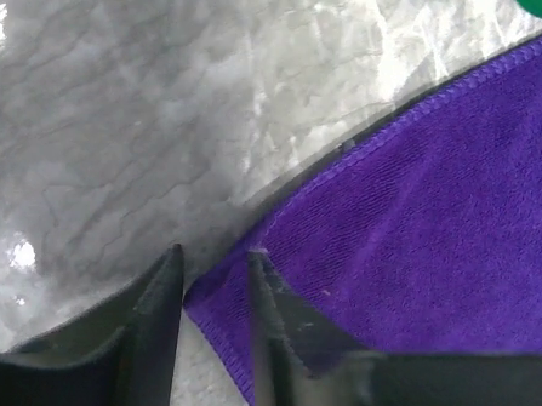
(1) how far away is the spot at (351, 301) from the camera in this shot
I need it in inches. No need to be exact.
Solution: 7 inches.
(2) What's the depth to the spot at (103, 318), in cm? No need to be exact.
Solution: 9 centimetres.
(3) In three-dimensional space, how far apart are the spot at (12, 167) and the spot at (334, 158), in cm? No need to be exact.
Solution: 10 centimetres.
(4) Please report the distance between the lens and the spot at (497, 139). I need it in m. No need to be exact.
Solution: 0.18 metres.
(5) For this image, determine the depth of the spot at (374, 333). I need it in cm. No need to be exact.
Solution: 20 centimetres.
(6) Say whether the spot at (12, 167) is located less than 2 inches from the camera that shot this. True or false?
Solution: False.
